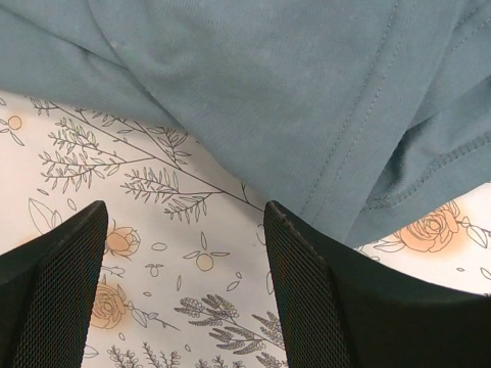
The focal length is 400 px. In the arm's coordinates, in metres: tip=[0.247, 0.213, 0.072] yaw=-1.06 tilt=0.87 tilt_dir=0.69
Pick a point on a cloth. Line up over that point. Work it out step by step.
Cloth: at (321, 46)
Spot straight below the gripper: (210, 193)
Offset right in the image ≈ 0.050 m
Offset up in the image ≈ 0.063 m
Image right, in the arm's axes = (cos(yaw), sin(yaw)) = (cos(-1.06), sin(-1.06)) = (0.489, -0.872)
Image up, in the arm's axes = (-sin(yaw), cos(yaw)) = (0.872, 0.489)
Move = offset right * image right + offset up * image up = 0.050 * (0.489, -0.872) + 0.063 * (0.872, 0.489) = (0.079, -0.013) m
Target = tip + move = (0.247, 0.213) + (0.079, -0.013) = (0.326, 0.200) m
Distance to move = sqrt(0.079^2 + (-0.013)^2) = 0.080 m
Already lined up (within 0.02 m)? 0.080 >= 0.02, so no
